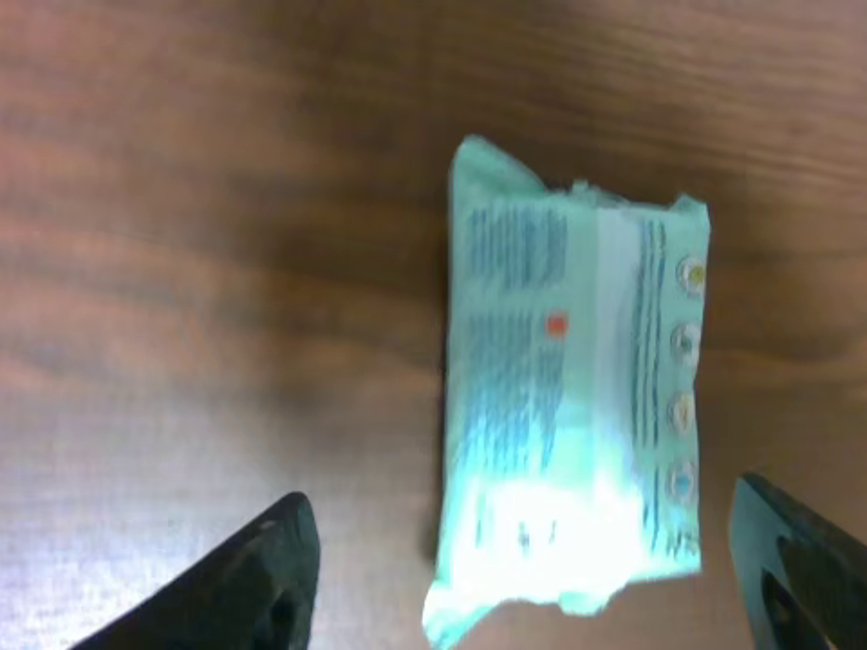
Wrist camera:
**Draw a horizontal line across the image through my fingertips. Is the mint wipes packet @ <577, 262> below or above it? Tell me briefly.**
The mint wipes packet @ <577, 262> appears above the fingertips in the image.

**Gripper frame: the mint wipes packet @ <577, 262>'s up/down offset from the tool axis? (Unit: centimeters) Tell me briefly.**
Should be 2.4 centimeters up.

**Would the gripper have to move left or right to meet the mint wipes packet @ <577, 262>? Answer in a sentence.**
That's right.

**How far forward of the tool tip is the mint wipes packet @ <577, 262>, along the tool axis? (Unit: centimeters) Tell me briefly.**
Still 6.6 centimeters.

